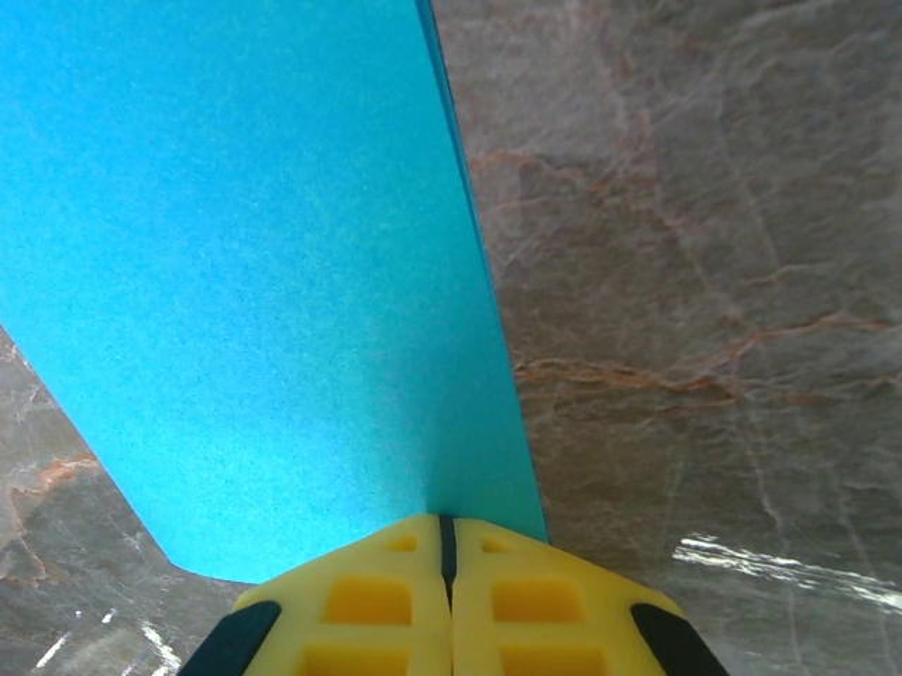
1. Camera distance of the thin cyan-blue square paper sheet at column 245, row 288? A rough figure will do.
About 79 mm.
2. can u tell if the thin cyan-blue square paper sheet is left or right of gripper
Left.
3. Up or down relative to the camera picture to get the arm pointing at the thin cyan-blue square paper sheet?
Up.
